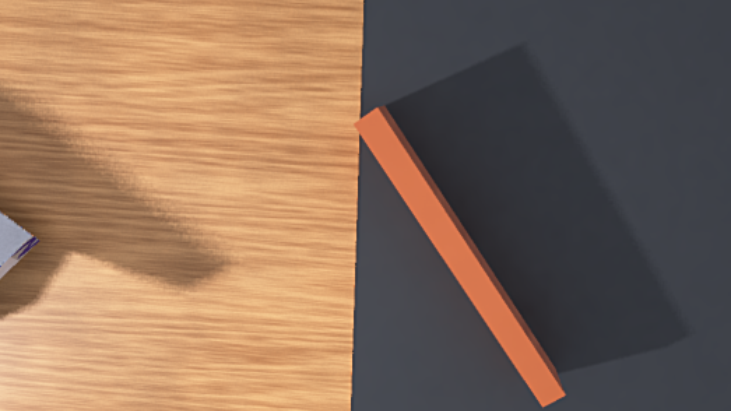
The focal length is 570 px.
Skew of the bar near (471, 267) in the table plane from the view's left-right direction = 55 deg
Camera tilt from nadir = 14 deg
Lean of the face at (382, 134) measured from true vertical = 89 deg
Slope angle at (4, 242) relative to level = 33 deg
